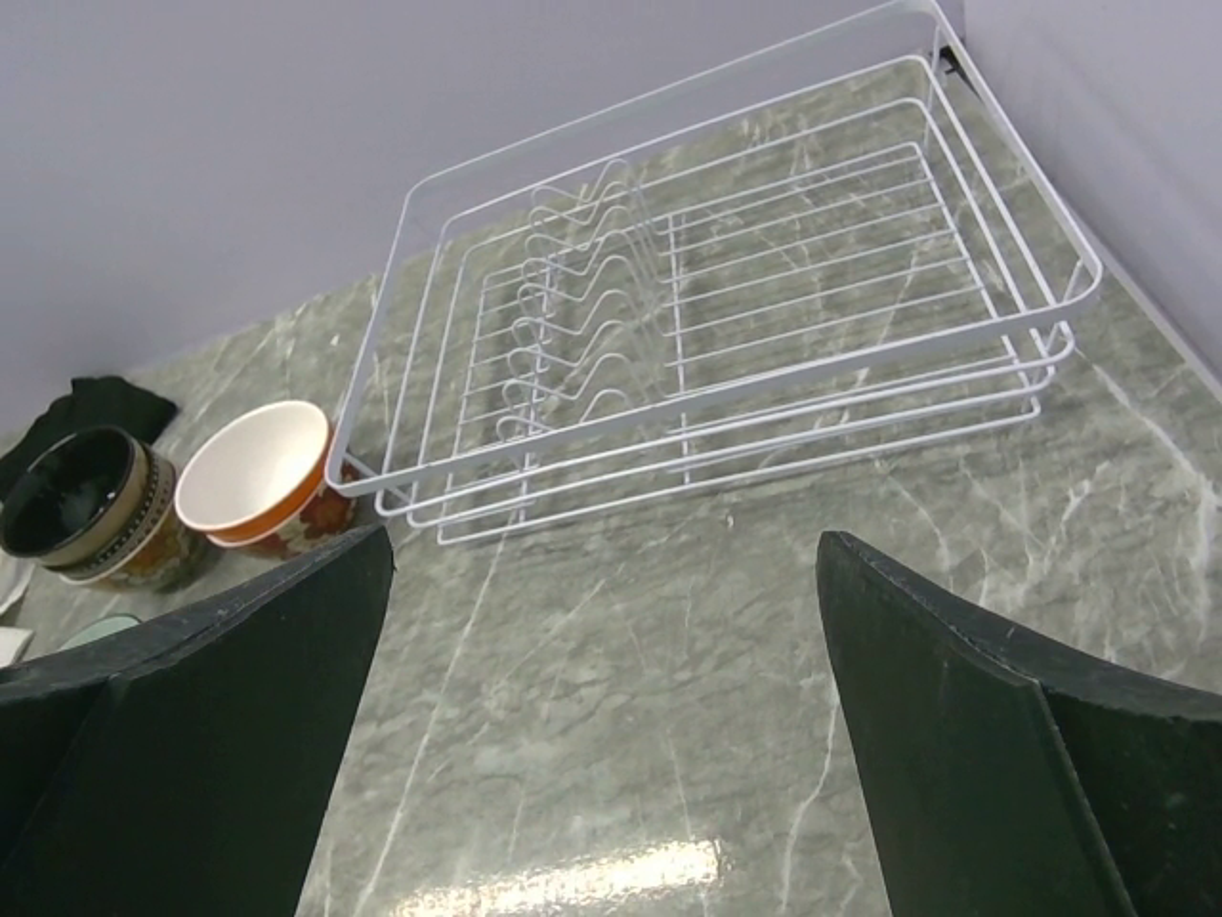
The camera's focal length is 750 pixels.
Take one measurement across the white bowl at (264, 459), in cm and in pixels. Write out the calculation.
Physical size ≈ 11.8 cm
Edge pixels: (197, 527), (318, 407)
Size in pixels = √((318 − 197)² + (527 − 407)²) = 170 px
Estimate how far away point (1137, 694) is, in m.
0.072
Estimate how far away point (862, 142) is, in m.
0.608
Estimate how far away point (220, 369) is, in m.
0.785
